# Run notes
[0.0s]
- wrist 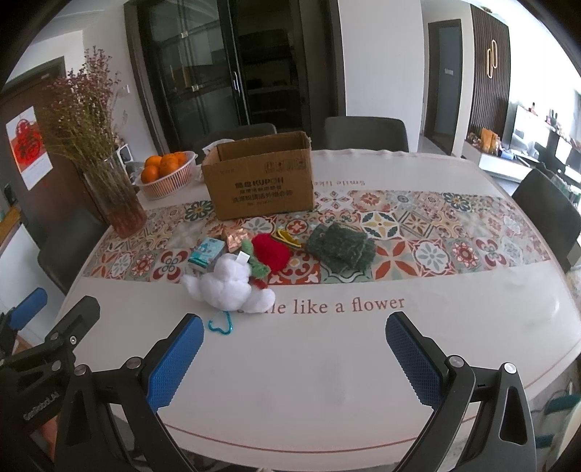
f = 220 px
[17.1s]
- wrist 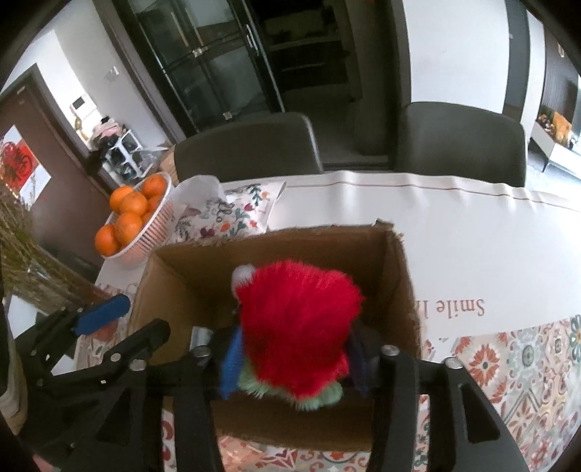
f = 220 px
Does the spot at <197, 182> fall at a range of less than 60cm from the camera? Yes.
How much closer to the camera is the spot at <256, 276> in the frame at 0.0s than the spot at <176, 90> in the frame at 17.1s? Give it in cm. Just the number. 68.8
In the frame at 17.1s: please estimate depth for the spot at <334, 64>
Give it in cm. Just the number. 201.6
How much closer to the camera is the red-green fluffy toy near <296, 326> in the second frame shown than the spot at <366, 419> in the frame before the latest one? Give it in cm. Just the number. 13.0
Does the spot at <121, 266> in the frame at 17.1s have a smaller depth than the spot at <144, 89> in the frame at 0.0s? Yes.
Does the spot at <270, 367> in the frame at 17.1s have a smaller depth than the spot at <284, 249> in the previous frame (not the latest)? Yes.
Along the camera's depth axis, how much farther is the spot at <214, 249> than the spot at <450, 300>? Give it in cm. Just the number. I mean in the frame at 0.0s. 10.7
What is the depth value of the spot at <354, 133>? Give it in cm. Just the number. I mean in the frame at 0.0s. 78.4
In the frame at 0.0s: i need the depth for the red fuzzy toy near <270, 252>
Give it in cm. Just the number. 37.7
